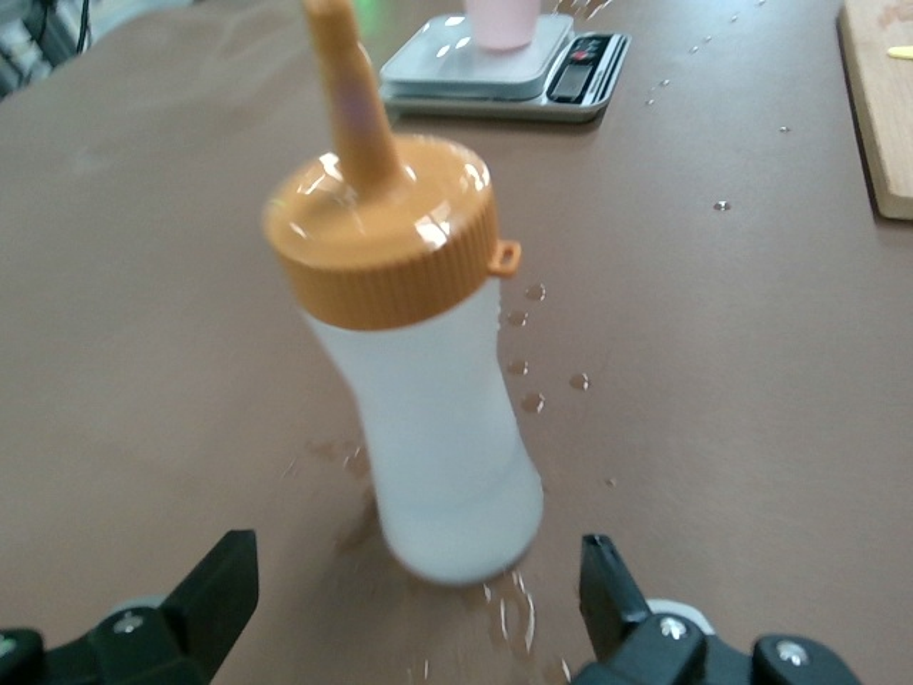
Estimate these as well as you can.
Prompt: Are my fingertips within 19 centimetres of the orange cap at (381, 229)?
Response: Yes

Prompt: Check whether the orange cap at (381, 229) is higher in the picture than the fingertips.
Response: Yes

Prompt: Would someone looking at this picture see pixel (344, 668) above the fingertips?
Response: No

